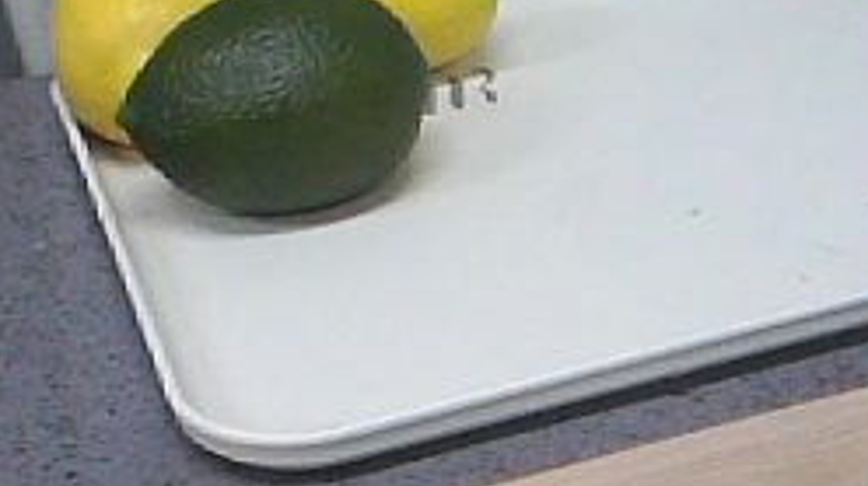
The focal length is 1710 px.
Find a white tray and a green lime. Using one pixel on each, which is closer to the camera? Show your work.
White tray: at (754, 138), depth ≈ 52.5 cm
Green lime: at (278, 103), depth ≈ 46.2 cm
Depths: 46.2 < 52.5
Closer to the camera: green lime
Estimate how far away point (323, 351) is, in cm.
43.7
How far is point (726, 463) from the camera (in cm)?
36.4
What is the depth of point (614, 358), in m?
0.404
